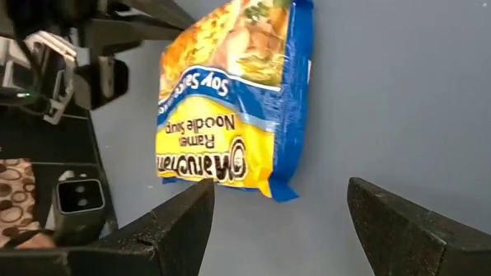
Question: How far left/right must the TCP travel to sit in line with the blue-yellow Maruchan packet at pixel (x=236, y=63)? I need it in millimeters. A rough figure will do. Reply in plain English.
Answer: Just about 25 millimetres to the left.

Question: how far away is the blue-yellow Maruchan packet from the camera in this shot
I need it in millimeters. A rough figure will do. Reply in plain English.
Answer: It's 143 millimetres away.

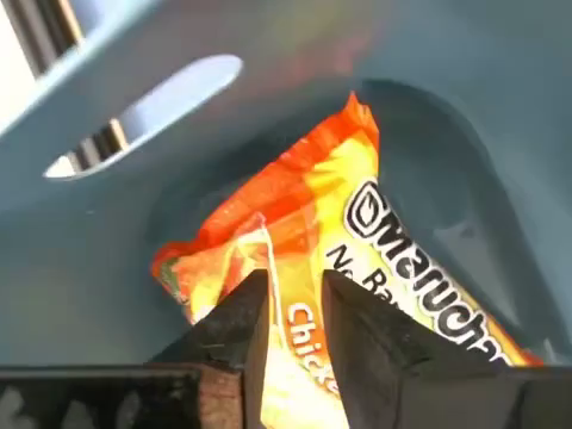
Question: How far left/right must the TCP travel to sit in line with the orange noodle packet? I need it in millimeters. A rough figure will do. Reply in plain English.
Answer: Just about 6 millimetres to the right.

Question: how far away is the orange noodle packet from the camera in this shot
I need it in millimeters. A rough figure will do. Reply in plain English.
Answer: It's 135 millimetres away.

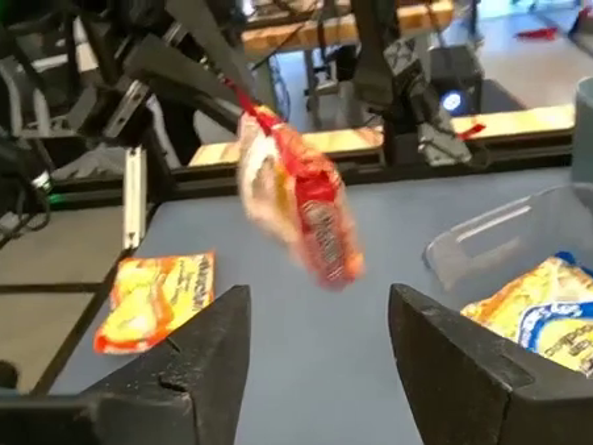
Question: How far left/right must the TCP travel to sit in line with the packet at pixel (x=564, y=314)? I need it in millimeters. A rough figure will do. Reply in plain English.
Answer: Just about 204 millimetres to the right.

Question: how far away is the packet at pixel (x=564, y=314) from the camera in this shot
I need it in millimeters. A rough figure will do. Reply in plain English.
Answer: It's 332 millimetres away.

